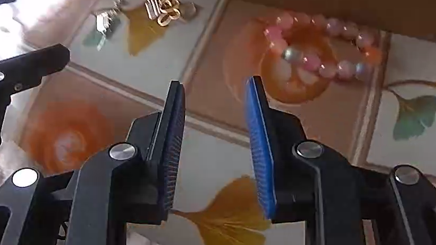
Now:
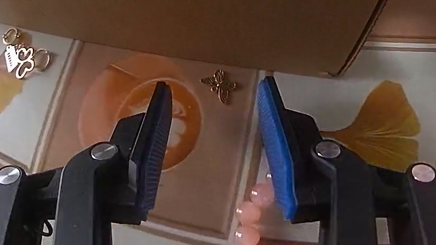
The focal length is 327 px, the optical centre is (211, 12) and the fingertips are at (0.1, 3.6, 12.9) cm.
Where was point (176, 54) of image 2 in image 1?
[312, 12]
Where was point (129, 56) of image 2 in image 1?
[272, 11]
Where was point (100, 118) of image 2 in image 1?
[246, 60]
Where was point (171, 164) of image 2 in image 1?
[306, 100]
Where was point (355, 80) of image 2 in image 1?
out of view
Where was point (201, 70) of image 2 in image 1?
[333, 25]
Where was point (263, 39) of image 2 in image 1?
[380, 6]
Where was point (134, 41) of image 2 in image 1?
out of view
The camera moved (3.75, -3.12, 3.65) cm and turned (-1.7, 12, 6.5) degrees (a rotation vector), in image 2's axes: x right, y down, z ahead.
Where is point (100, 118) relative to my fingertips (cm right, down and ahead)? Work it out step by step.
Match in image 1: (246, 60)
Lens distortion: too large to triangulate
Depth by eye ≈ 14.6 cm
Right of the camera ≈ -5.4 cm
Down from the camera ≈ 5.1 cm
From the fingertips = (right, down, depth) − fingertips = (-5.4, 5.1, 14.6) − (0.1, 3.6, 12.9) = (-5.5, 1.5, 1.7) cm
Between the fingers? no
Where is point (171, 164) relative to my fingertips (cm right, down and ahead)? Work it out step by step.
Match in image 1: (306, 100)
Lens distortion: too large to triangulate
Depth by eye ≈ 13.1 cm
Right of the camera ≈ -1.8 cm
Down from the camera ≈ 6.6 cm
From the fingertips = (right, down, depth) − fingertips = (-1.8, 6.6, 13.1) − (0.1, 3.6, 12.9) = (-1.9, 3.0, 0.2) cm
Between the fingers? no
